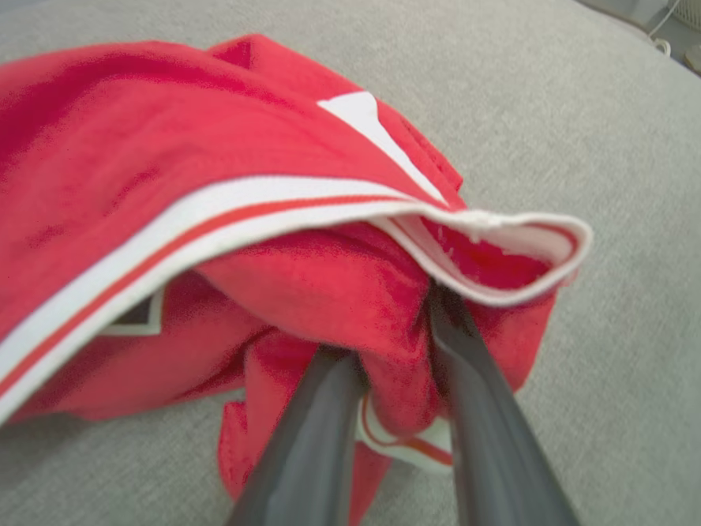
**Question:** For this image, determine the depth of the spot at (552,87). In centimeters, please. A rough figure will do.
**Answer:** 29 cm

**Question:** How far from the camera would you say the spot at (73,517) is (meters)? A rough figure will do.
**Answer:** 0.12 m

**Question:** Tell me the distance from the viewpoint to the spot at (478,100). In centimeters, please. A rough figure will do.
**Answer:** 26 cm

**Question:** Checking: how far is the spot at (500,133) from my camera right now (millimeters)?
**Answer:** 244 mm

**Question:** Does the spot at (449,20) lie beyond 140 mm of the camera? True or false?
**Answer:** true

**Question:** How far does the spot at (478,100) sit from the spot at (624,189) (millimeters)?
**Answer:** 115 mm

